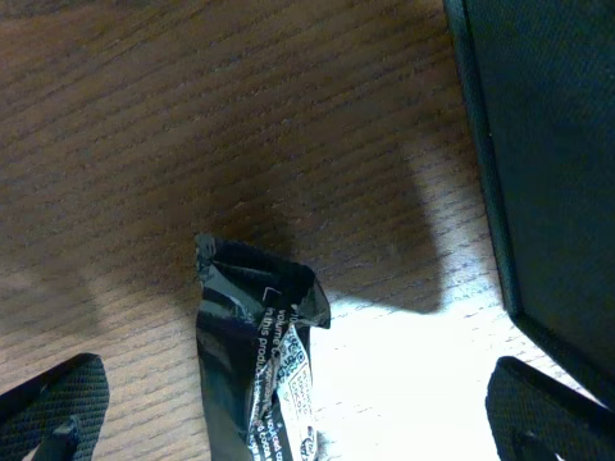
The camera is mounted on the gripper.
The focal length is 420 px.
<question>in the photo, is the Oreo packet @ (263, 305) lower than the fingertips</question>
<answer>no</answer>
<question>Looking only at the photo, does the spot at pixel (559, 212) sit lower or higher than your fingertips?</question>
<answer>higher</answer>
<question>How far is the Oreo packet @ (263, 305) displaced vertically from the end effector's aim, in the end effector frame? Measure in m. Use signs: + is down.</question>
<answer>-0.02</answer>
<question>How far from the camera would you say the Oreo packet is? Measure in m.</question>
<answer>0.08</answer>
